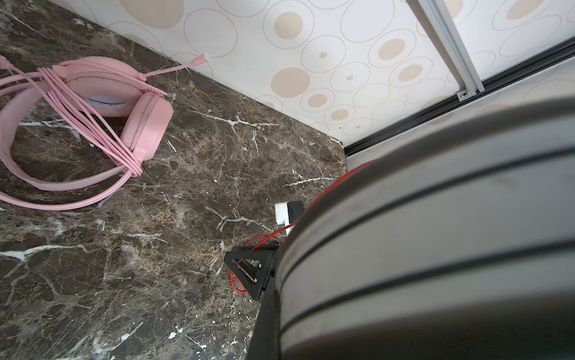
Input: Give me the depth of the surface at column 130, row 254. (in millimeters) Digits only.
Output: 353
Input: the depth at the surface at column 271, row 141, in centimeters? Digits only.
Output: 64
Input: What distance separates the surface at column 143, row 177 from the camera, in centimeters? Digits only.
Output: 39
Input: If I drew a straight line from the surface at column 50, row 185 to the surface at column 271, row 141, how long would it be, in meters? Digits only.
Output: 0.45
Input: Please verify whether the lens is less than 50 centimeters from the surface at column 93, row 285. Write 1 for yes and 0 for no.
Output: 1
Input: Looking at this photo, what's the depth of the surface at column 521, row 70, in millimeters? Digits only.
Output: 607
